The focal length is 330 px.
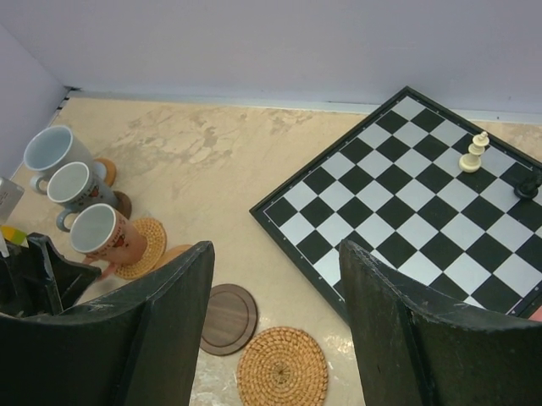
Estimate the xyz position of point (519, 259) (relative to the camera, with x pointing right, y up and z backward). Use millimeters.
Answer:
(269, -57, -366)

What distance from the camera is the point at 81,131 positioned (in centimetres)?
67.9

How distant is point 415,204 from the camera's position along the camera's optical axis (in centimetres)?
42.3

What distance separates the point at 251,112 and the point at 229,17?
15.4 centimetres

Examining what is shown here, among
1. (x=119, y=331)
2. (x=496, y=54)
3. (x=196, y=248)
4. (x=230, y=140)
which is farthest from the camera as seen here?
(x=230, y=140)

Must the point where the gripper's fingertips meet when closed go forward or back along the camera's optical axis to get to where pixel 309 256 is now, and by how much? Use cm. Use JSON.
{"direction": "forward", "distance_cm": 27.3}

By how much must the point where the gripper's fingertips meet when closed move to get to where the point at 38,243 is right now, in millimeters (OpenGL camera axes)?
(-232, -16, -171)

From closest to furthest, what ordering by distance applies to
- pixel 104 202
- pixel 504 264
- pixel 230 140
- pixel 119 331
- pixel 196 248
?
pixel 119 331 < pixel 196 248 < pixel 504 264 < pixel 104 202 < pixel 230 140

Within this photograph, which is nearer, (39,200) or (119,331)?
(119,331)

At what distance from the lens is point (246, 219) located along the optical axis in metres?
0.493

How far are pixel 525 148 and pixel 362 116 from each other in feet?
0.749

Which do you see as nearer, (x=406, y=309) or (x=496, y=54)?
(x=406, y=309)

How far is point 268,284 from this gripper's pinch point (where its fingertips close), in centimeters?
30.1

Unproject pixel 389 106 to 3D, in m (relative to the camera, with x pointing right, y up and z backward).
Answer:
(0.170, 0.156, -0.507)

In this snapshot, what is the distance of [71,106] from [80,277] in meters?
0.503

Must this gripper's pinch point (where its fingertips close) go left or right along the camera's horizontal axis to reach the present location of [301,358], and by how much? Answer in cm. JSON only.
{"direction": "right", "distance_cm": 2.9}

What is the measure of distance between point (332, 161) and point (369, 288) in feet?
1.299

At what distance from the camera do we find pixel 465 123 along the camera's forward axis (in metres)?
0.461

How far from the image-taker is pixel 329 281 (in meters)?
0.403

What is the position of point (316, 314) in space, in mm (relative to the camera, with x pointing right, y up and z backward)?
(47, -130, -408)

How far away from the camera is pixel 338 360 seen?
1.241 ft

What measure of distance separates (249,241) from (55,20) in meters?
0.554

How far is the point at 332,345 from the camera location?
0.387 meters

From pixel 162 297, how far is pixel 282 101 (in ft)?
1.810

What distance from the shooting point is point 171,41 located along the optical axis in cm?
57.2

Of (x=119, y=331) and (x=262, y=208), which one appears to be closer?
(x=119, y=331)

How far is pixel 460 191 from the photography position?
16.43 inches
